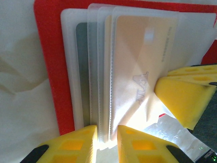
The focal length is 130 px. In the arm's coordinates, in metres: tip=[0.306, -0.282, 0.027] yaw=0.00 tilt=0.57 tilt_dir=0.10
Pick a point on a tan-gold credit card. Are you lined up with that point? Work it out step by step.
Tan-gold credit card: pixel (142, 54)
Where the gripper would land: (107, 131)
Offset right in the picture ≈ 0.025 m
Offset up in the picture ≈ 0.052 m
Picture right, in the arm's axes = (cos(yaw), sin(yaw)) = (cos(0.00), sin(0.00)) = (1.000, 0.000)
Picture up, in the arm's axes = (-sin(yaw), cos(yaw)) = (0.000, 1.000)
Move = offset right × picture right + offset up × picture up = 0.025 × (1.000, 0.000) + 0.052 × (0.000, 1.000) = (0.025, 0.052) m
Goal = tip + move = (0.306, -0.282) + (0.025, 0.052) = (0.331, -0.230) m
Distance to move = √(0.025² + 0.052²) = 0.058 m
Lined up (within 0.02 m)? 0.058 ≥ 0.02, so no
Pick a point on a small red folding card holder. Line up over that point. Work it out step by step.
Small red folding card holder: pixel (51, 68)
Where the gripper would land: (107, 131)
Offset right in the picture ≈ -0.029 m
Offset up in the picture ≈ 0.049 m
Picture right, in the arm's axes = (cos(yaw), sin(yaw)) = (cos(0.00), sin(0.00)) = (1.000, 0.000)
Picture up, in the arm's axes = (-sin(yaw), cos(yaw)) = (0.000, 1.000)
Move = offset right × picture right + offset up × picture up = -0.029 × (1.000, 0.000) + 0.049 × (0.000, 1.000) = (-0.029, 0.049) m
Goal = tip + move = (0.306, -0.282) + (-0.029, 0.049) = (0.277, -0.233) m
Distance to move = √((-0.029)² + 0.049²) = 0.057 m
Lined up before the move (within 0.02 m)? 0.057 ≥ 0.02, so no
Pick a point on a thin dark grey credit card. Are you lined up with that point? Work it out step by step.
Thin dark grey credit card: pixel (82, 68)
Where the gripper would land: (107, 131)
Offset right in the picture ≈ -0.014 m
Offset up in the picture ≈ 0.048 m
Picture right, in the arm's axes = (cos(yaw), sin(yaw)) = (cos(0.00), sin(0.00)) = (1.000, 0.000)
Picture up, in the arm's axes = (-sin(yaw), cos(yaw)) = (0.000, 1.000)
Move = offset right × picture right + offset up × picture up = -0.014 × (1.000, 0.000) + 0.048 × (0.000, 1.000) = (-0.014, 0.048) m
Goal = tip + move = (0.306, -0.282) + (-0.014, 0.048) = (0.292, -0.234) m
Distance to move = √((-0.014)² + 0.048²) = 0.050 m
Lined up (within 0.02 m)? 0.050 ≥ 0.02, so no
